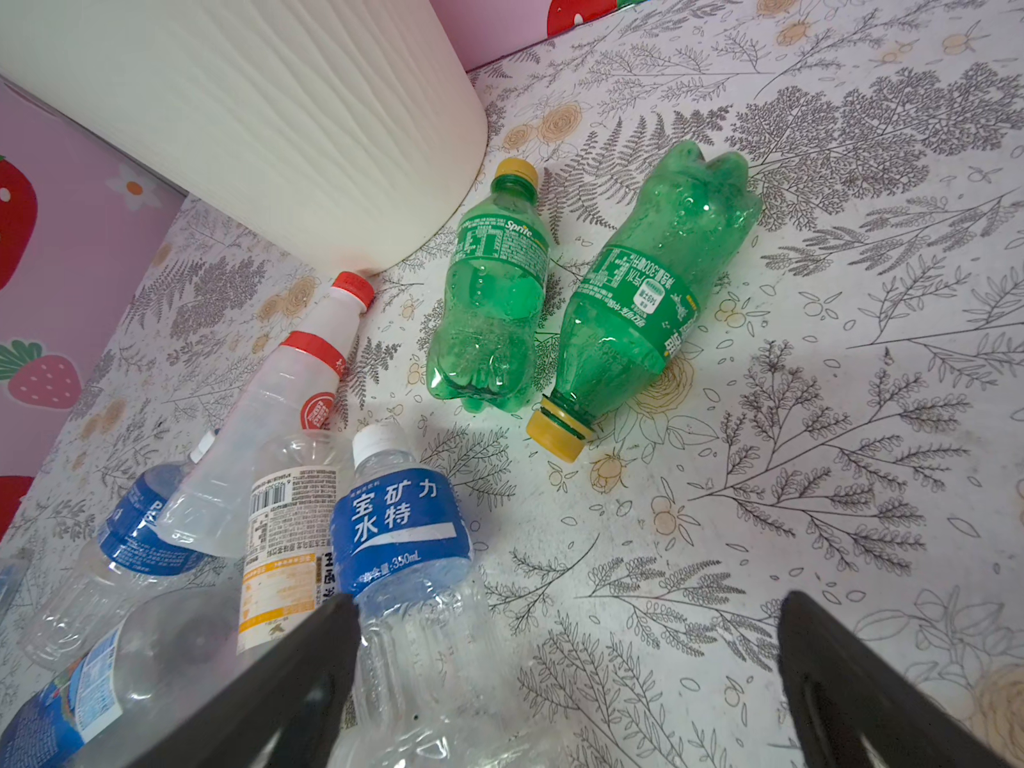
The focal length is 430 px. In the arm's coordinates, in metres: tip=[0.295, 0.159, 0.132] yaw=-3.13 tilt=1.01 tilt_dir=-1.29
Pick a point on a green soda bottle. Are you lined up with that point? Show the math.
Green soda bottle: at (642, 294)
Going straight down, the gripper lands at: (670, 618)
Error right in the picture ≈ 0.014 m (measured in the arm's xy plane; from this camera angle, the point appears left of the landing spot)
Error up in the picture ≈ 0.121 m
Picture right, in the arm's axes = (cos(yaw), sin(yaw)) = (cos(-3.13), sin(-3.13)) = (-1.000, -0.012)
Picture up, in the arm's axes = (-sin(yaw), cos(yaw)) = (0.012, -1.000)
Move = error right * picture right + error up * picture up = 0.014 * (-1.000, -0.012) + 0.121 * (0.012, -1.000) = (-0.013, -0.121) m
Goal = tip + move = (0.295, 0.159) + (-0.013, -0.121) = (0.282, 0.038) m
Length of the move = sqrt((-0.013)^2 + (-0.121)^2) = 0.122 m
Lined up (within 0.02 m)? 0.122 >= 0.02, so no
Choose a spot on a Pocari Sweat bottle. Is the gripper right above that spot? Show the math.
Pocari Sweat bottle: at (130, 566)
Going straight down, the gripper lands at: (670, 618)
Error right in the picture ≈ -0.345 m
Error up in the picture ≈ 0.031 m
Picture right, in the arm's axes = (cos(yaw), sin(yaw)) = (cos(-3.13), sin(-3.13)) = (-1.000, -0.012)
Picture up, in the arm's axes = (-sin(yaw), cos(yaw)) = (0.012, -1.000)
Move = error right * picture right + error up * picture up = -0.345 * (-1.000, -0.012) + 0.031 * (0.012, -1.000) = (0.345, -0.027) m
Goal = tip + move = (0.295, 0.159) + (0.345, -0.027) = (0.640, 0.132) m
Length of the move = sqrt(0.345^2 + (-0.027)^2) = 0.346 m
Lined up (within 0.02 m)? 0.346 >= 0.02, so no
